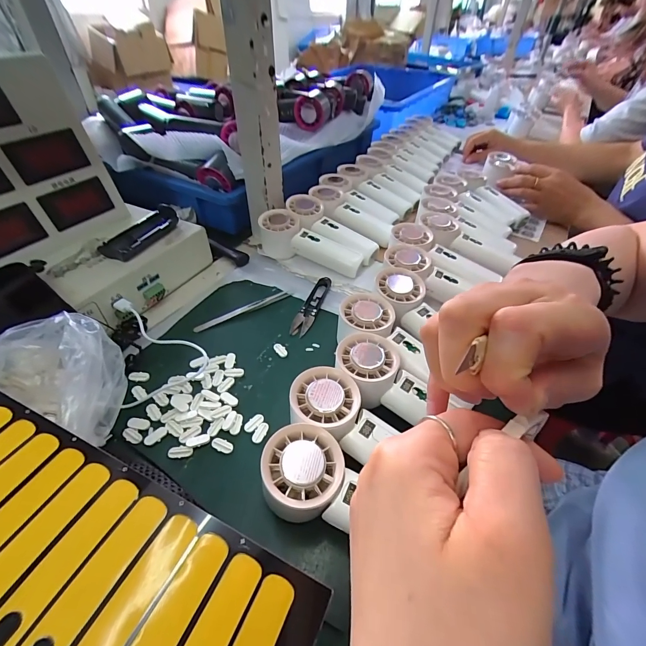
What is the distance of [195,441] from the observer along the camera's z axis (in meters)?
0.297

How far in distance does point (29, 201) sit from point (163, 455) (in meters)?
0.334

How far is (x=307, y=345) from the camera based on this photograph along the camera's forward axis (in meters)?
0.385

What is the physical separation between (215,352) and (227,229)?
0.279m

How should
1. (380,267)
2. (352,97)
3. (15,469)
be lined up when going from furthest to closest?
(352,97) → (380,267) → (15,469)

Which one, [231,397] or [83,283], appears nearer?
[231,397]

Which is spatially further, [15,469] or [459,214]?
[459,214]

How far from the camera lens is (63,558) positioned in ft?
0.529

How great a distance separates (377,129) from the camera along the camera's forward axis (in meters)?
0.830

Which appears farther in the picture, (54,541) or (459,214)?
(459,214)

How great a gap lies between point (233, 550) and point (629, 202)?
72.7 centimetres

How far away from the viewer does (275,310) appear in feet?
1.406

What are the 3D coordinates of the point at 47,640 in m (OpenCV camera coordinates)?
(-0.116, 0.134, 0.142)

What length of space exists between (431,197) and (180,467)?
521 mm

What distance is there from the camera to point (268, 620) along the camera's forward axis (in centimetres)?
16.1

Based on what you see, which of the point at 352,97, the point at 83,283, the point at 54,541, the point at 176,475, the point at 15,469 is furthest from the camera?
the point at 352,97

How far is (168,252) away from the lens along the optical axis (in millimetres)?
425

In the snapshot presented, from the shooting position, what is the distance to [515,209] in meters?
0.576

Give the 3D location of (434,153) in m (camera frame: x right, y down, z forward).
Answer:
(0.258, -0.390, 0.779)

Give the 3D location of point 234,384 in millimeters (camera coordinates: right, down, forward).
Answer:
(-91, 63, 344)

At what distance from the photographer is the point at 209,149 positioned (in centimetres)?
51.2

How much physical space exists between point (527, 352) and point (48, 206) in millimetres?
508

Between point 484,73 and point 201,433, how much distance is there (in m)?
2.347
